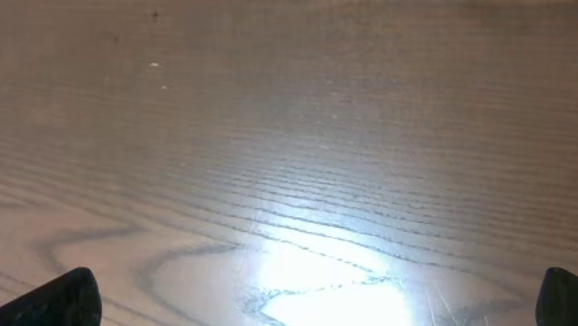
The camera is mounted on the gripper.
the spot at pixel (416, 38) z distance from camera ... 26 centimetres.
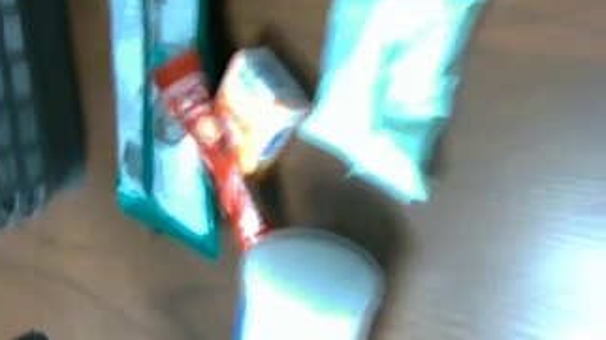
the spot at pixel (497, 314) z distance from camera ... 33 centimetres.
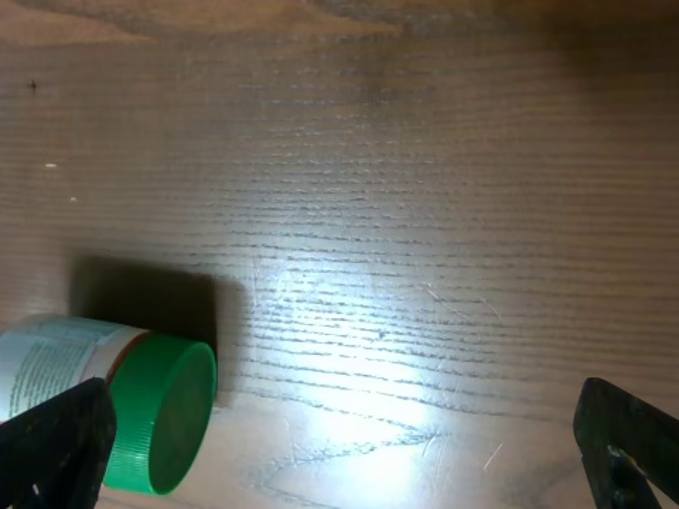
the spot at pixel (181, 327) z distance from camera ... 23 centimetres.
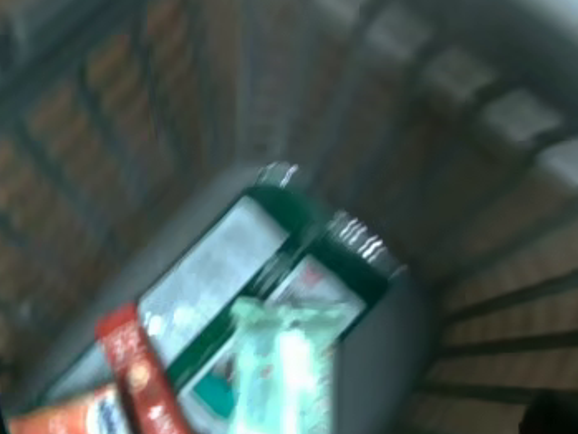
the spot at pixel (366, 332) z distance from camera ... 43 centimetres.
